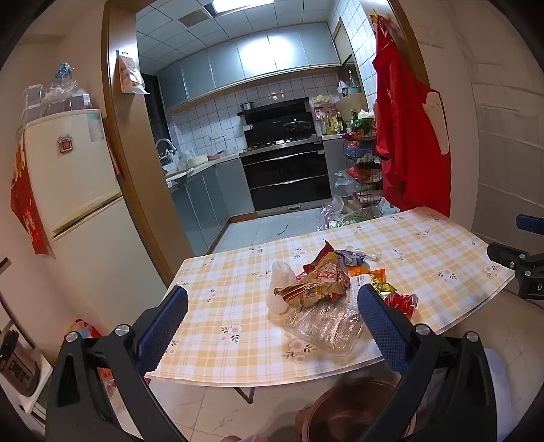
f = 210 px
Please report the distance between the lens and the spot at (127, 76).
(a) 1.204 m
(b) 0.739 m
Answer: b
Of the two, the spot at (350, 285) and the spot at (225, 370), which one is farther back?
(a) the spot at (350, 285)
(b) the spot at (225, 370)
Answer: a
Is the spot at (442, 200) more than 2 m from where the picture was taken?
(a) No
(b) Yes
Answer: a
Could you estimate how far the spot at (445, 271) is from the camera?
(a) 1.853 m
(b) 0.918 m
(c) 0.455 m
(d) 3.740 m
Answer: c
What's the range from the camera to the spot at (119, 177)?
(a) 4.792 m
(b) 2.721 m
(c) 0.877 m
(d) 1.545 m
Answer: c
